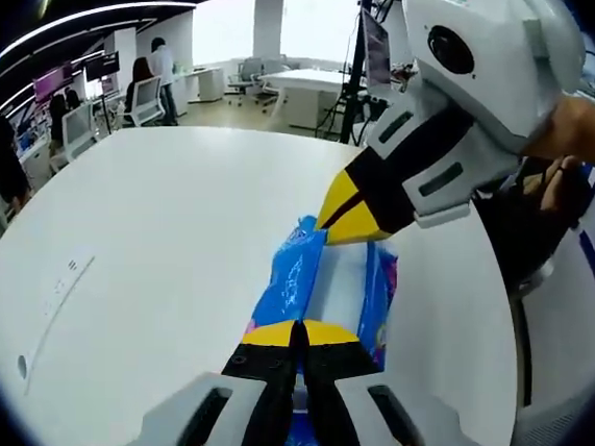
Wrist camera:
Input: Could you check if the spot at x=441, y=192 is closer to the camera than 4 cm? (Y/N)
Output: N
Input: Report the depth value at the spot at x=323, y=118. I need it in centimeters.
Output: 258.1 cm
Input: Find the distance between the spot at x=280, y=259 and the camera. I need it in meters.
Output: 0.149 m
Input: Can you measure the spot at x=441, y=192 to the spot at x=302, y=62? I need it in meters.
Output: 4.759 m
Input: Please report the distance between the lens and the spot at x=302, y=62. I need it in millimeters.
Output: 3587 mm
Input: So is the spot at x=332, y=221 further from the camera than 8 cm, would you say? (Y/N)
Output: Y
